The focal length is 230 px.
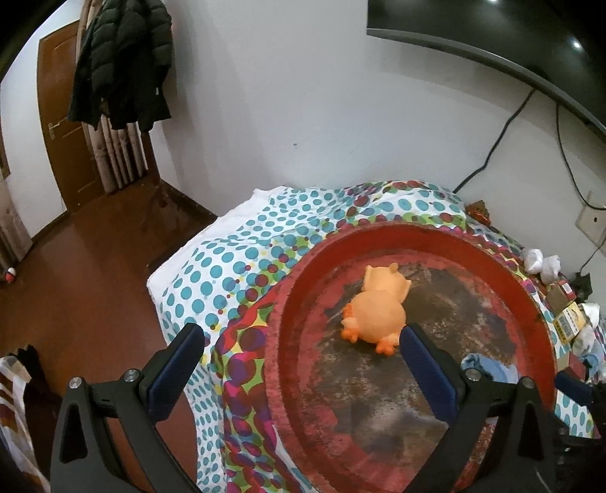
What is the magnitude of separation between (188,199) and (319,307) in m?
1.483

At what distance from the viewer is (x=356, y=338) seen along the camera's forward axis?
17.5cm

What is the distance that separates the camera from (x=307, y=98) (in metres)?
0.510

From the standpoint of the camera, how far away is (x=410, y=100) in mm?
359

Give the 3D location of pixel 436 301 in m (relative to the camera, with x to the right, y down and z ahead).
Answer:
(0.156, 0.050, 0.235)

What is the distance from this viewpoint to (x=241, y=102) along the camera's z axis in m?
0.660

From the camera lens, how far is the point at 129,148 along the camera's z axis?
169.0cm

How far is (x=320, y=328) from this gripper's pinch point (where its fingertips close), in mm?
87

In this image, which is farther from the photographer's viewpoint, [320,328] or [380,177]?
[380,177]

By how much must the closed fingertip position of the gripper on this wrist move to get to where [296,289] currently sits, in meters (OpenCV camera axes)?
(-0.005, -0.007, 0.077)

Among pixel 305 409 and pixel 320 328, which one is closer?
pixel 305 409

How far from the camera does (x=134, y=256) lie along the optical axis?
1.174 metres

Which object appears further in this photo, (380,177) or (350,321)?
(380,177)

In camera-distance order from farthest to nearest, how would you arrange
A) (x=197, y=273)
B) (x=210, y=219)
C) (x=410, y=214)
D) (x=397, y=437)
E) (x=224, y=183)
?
(x=210, y=219)
(x=224, y=183)
(x=197, y=273)
(x=410, y=214)
(x=397, y=437)

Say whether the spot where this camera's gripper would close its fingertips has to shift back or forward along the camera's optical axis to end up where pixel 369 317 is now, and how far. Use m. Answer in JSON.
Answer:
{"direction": "forward", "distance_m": 0.046}

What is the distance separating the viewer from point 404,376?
17.5 centimetres

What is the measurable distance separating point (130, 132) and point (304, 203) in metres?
2.270

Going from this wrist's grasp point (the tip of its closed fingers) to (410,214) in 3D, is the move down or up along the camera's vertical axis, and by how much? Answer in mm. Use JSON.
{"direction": "up", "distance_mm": 104}

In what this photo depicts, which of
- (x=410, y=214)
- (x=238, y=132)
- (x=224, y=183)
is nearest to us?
(x=410, y=214)

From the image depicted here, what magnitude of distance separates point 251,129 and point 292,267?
56.4cm

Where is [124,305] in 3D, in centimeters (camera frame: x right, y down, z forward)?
(-92.2, 24.7, 93.2)

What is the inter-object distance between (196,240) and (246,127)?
0.474 meters

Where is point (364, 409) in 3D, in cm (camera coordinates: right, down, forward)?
(5.0, 12.2, 15.4)

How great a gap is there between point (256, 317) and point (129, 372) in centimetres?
15.8

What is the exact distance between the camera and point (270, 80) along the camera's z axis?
1.766 feet

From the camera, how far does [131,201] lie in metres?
1.666

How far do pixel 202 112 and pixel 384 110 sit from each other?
0.827 meters
